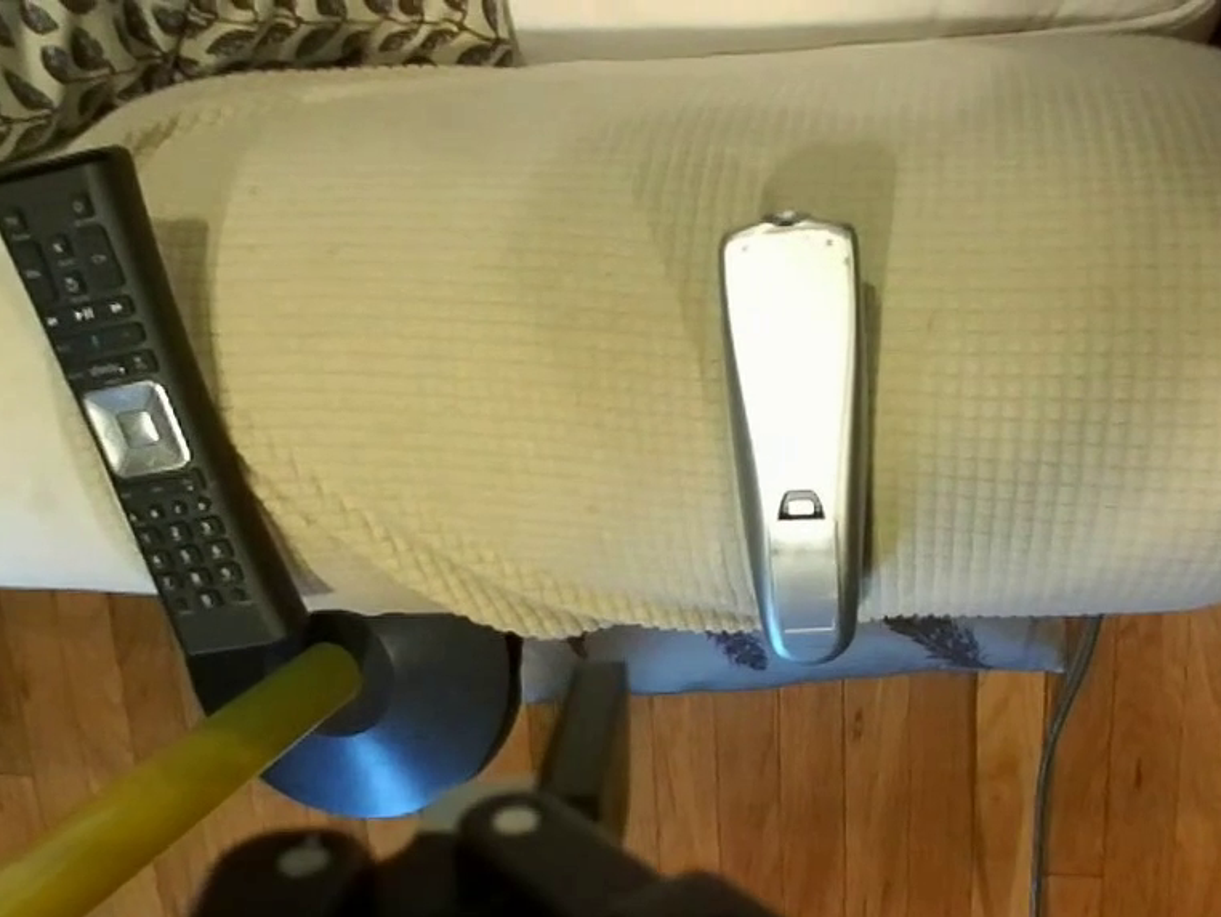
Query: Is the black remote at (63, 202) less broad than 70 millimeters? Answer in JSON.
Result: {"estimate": true}
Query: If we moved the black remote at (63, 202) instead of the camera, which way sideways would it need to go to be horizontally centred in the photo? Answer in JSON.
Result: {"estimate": "right"}
